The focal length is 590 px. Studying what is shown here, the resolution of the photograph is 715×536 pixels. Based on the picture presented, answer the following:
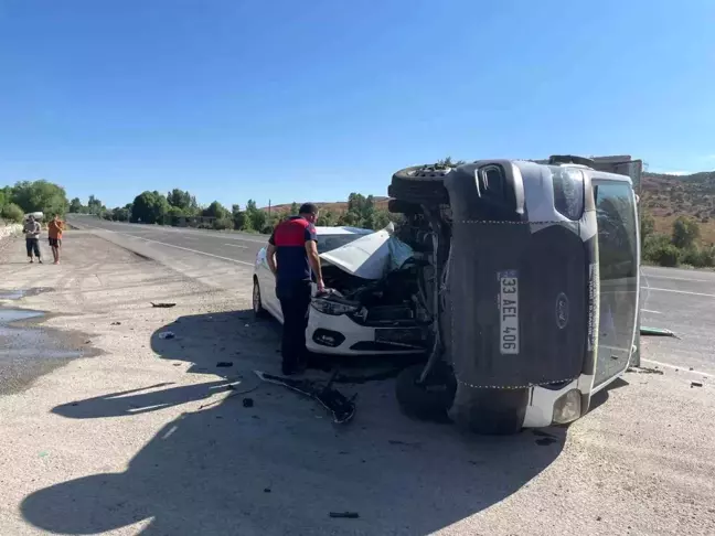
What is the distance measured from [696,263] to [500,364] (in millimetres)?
26665

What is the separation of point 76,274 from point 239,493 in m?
15.5

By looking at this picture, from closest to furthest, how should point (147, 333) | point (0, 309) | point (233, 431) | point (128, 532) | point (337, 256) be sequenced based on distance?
point (128, 532), point (233, 431), point (337, 256), point (147, 333), point (0, 309)

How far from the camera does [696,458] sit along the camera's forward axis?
166 inches

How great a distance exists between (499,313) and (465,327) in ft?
0.76

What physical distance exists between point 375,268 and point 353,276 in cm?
31

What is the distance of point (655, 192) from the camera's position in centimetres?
7131

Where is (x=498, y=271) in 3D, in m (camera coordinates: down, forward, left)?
(0.02, 3.66, -0.87)

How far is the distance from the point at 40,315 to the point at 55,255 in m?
11.9

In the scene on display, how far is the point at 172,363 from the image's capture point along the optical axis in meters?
6.75

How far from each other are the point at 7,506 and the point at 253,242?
3305 cm

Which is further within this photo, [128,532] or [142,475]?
[142,475]

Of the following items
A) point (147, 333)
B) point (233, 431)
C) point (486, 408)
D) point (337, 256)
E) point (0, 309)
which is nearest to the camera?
point (486, 408)

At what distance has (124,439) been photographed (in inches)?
177

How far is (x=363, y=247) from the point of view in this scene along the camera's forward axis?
7.22 meters

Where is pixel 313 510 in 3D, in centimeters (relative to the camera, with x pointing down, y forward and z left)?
(143, 349, 26)

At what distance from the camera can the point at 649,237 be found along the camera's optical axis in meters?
30.8

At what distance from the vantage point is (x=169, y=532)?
127 inches

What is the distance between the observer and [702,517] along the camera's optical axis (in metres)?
3.41

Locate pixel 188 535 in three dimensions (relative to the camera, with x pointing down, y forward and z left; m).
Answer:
(1.44, 3.19, 0.91)

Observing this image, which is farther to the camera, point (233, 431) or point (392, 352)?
point (392, 352)

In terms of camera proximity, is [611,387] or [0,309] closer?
[611,387]

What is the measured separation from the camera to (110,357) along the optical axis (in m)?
7.02
